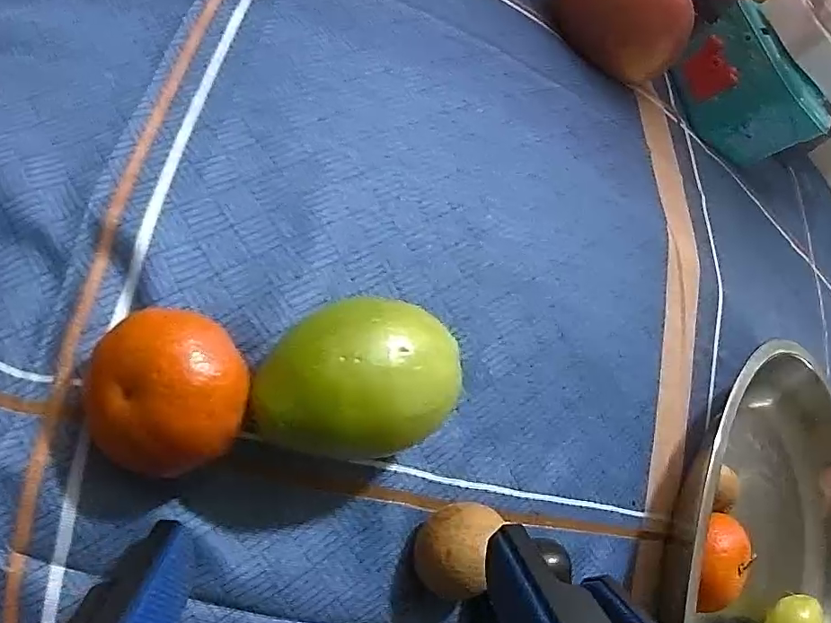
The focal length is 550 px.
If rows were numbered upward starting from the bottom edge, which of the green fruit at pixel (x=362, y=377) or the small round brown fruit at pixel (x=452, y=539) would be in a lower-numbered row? the small round brown fruit
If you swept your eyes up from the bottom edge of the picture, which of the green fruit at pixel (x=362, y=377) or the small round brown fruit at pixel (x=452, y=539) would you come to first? the small round brown fruit
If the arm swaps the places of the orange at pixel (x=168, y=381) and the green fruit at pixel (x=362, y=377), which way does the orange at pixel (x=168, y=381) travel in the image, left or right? right
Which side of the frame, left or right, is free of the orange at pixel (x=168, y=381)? right
